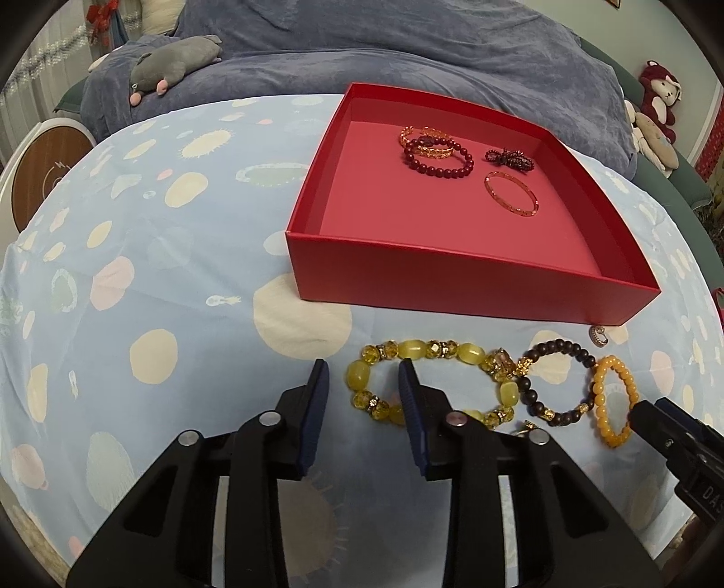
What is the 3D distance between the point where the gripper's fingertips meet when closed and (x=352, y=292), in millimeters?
36

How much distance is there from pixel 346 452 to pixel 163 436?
9.1 cm

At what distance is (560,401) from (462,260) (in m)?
0.105

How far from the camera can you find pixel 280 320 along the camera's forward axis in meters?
0.138

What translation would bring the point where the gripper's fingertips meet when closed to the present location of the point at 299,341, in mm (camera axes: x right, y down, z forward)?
(-31, -12, 3)

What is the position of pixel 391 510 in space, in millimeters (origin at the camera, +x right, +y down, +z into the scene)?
(13, 93, 92)

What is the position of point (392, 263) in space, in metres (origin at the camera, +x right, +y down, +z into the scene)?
(0.012, -0.013, 0.113)

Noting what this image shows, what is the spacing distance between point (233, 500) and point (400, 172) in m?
0.235

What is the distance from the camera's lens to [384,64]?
2.091ft

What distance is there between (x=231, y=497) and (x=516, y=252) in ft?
0.681

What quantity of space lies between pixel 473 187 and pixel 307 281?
6.91 inches

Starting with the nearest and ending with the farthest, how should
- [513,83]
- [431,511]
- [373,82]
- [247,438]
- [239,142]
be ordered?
[247,438]
[431,511]
[239,142]
[373,82]
[513,83]

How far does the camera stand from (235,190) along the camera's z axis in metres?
0.195

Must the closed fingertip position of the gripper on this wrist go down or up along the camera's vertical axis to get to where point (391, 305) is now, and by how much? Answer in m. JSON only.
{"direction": "up", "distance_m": 0.029}

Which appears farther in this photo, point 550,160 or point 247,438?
point 550,160

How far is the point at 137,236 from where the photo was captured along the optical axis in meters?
0.165

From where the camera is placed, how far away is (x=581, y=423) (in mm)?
112

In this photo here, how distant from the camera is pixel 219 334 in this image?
5.14 inches

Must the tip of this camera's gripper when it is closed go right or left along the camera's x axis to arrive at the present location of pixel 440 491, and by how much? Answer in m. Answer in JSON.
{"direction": "right", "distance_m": 0.035}

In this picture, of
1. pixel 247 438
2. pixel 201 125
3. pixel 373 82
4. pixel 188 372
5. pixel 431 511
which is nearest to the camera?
pixel 247 438

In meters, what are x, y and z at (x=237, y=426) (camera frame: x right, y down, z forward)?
(-0.057, 0.060, 0.107)

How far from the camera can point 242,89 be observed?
601 mm

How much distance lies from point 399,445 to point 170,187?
0.267 meters

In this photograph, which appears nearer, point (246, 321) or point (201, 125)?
point (246, 321)

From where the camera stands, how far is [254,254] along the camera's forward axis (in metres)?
0.161

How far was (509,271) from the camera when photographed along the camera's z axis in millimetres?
110

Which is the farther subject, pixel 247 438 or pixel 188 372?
pixel 188 372
